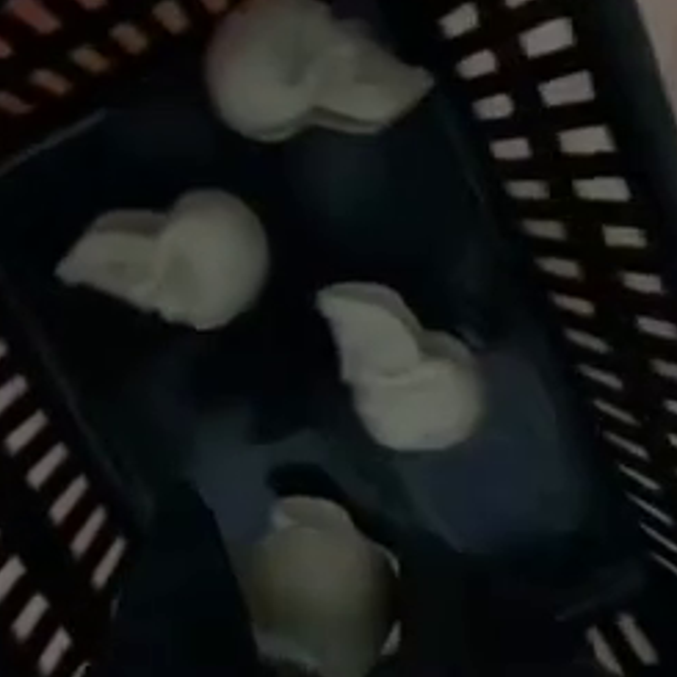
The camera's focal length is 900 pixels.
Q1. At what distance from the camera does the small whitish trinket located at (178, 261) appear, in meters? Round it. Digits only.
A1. 0.14

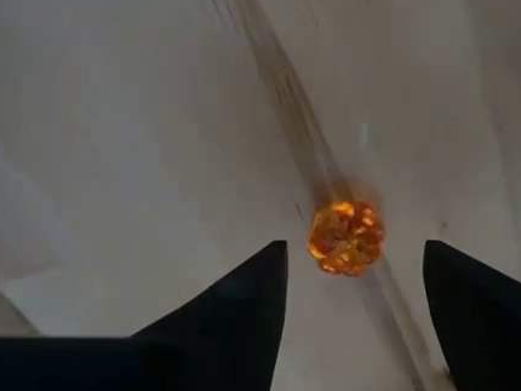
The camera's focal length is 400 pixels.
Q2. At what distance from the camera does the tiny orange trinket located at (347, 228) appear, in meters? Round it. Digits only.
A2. 0.12

